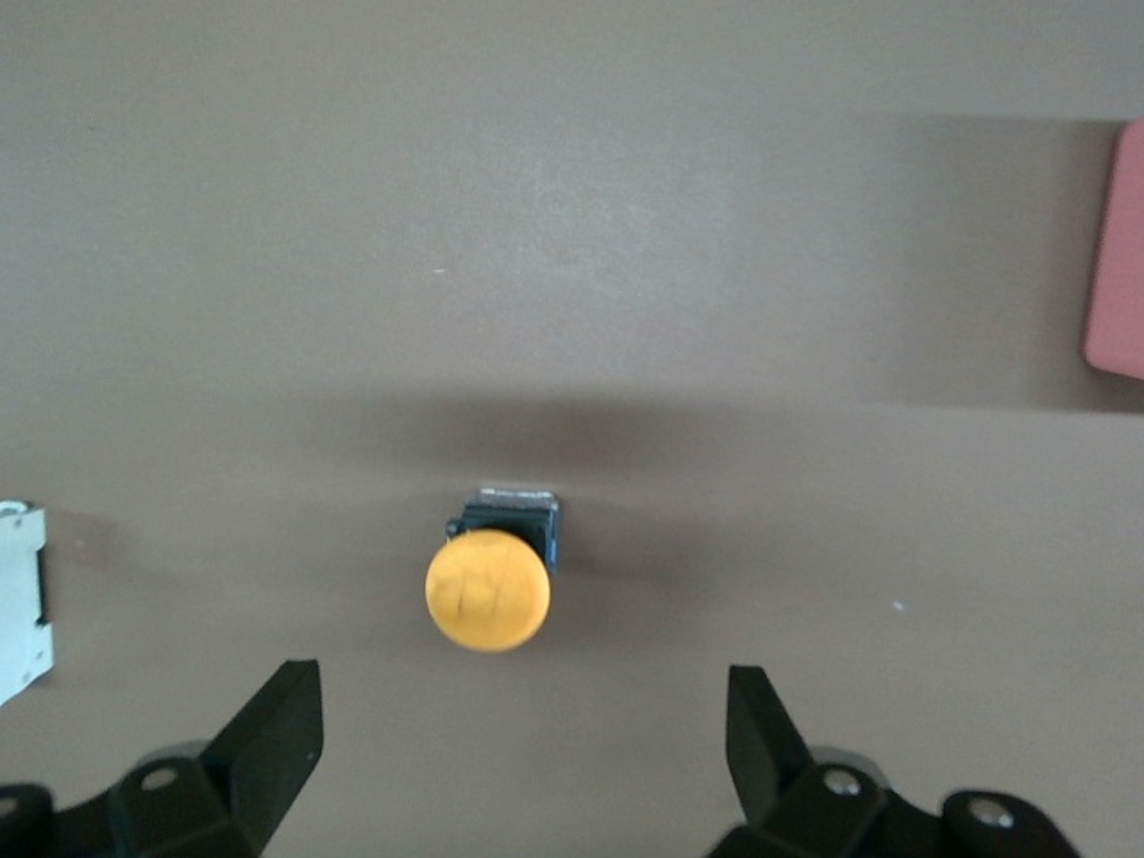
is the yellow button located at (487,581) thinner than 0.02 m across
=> no
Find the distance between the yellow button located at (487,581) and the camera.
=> 215 mm, roughly.
